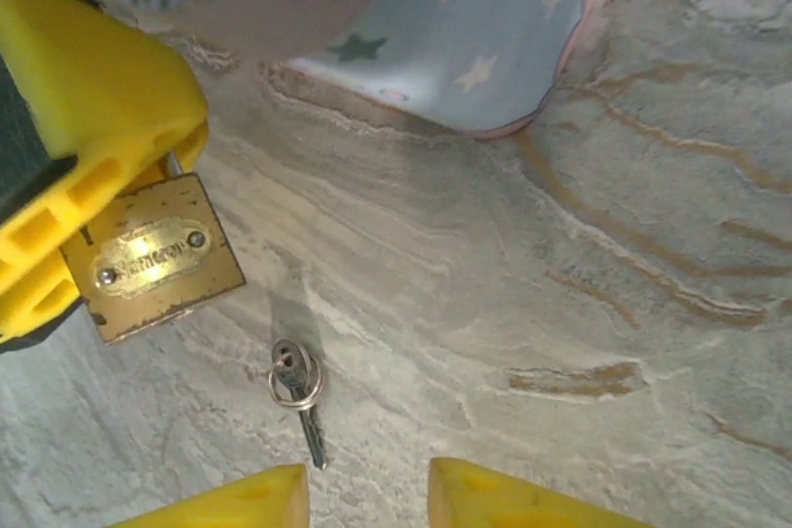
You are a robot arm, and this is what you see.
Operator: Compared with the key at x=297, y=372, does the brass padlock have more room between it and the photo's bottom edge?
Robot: Yes.
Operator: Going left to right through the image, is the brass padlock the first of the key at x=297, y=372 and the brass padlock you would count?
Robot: Yes.
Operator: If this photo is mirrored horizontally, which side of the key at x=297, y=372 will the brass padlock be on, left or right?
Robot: Right.
